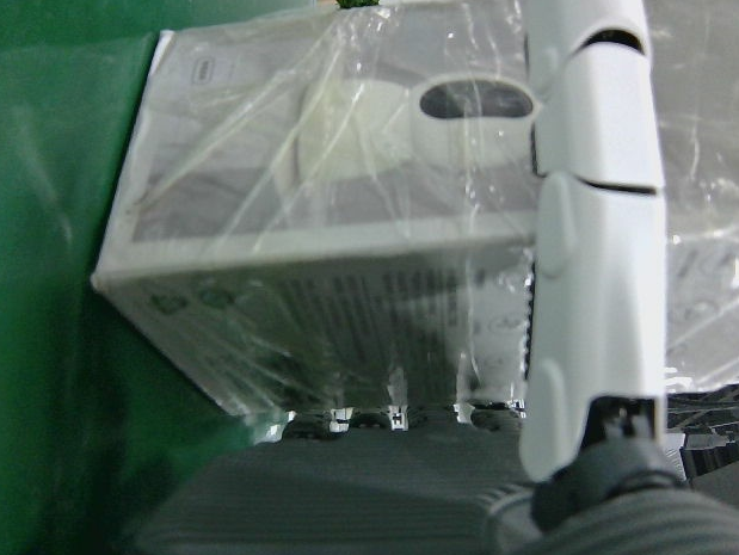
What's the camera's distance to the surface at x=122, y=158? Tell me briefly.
Approximately 0.116 m.
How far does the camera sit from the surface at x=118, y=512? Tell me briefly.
Close to 0.115 m.
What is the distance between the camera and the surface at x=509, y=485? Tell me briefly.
About 0.082 m from the camera.
